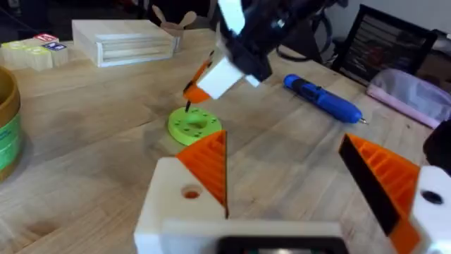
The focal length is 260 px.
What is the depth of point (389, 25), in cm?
156.0
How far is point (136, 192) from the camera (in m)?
0.321
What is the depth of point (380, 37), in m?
1.611
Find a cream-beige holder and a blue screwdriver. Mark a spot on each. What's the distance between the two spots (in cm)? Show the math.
Cream-beige holder: pixel (169, 33), depth ≈ 64.6 cm
Blue screwdriver: pixel (324, 100), depth ≈ 62.5 cm
Difference in the image plane ≈ 41.9 cm
Depth difference = 64.6 − 62.5 = 2.1 cm
Total distance = √(difference in the image plane² + depth difference²) = √(41.9² + 2.1²) = 42.0 cm
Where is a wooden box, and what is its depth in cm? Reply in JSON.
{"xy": [124, 39], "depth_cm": 55.9}
